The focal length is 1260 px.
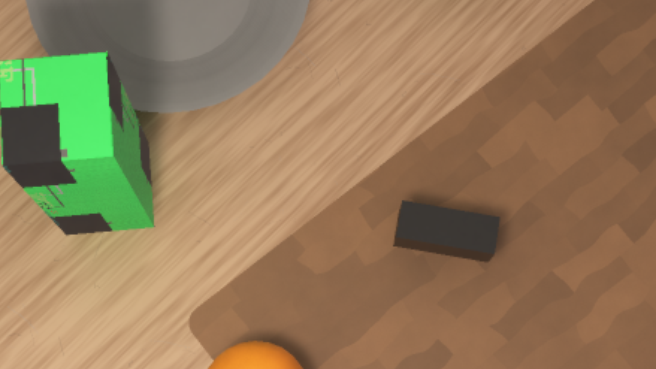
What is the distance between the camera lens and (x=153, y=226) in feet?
3.132

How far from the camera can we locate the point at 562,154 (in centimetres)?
97.8

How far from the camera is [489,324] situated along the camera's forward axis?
0.945m

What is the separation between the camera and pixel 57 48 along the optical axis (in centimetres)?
97.2

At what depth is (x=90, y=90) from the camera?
76.8 centimetres

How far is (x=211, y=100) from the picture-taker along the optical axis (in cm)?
96.2

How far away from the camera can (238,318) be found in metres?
0.943

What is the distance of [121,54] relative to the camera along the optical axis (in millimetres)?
986

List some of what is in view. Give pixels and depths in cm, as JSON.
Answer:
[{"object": "block", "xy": [446, 232], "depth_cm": 92.7}]
